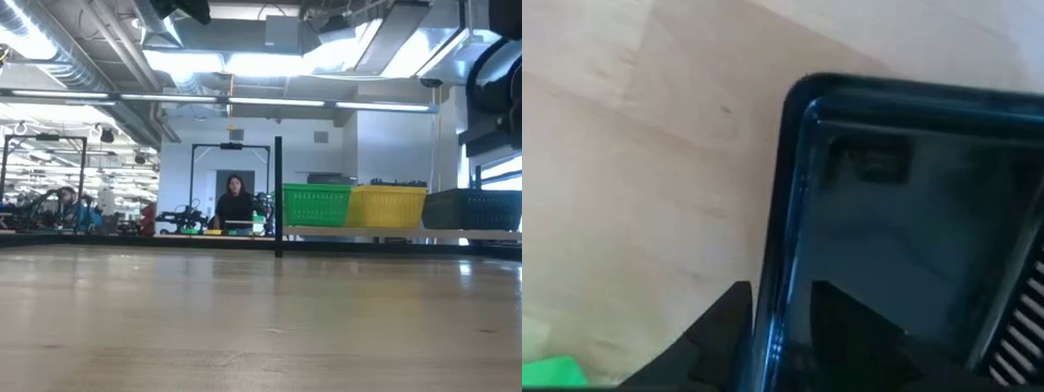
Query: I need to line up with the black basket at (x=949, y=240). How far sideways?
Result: right: 6.4 centimeters
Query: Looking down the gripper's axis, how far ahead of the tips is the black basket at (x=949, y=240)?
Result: 4.0 centimeters
